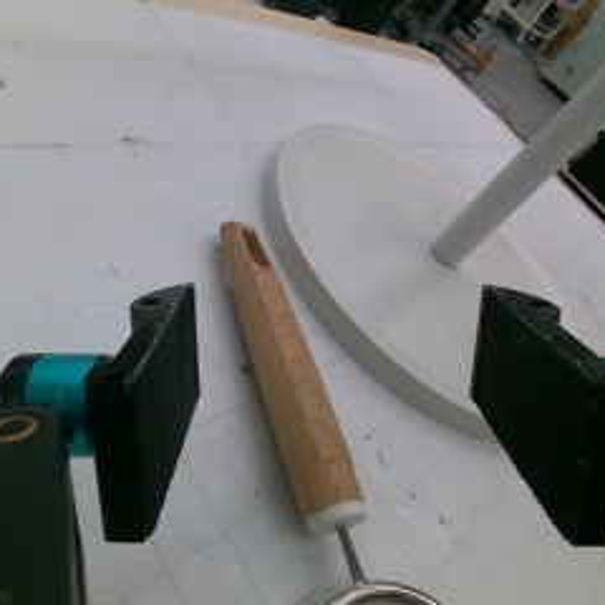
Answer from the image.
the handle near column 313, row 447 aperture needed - 1.8 cm.
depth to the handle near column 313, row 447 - 16.4 cm.
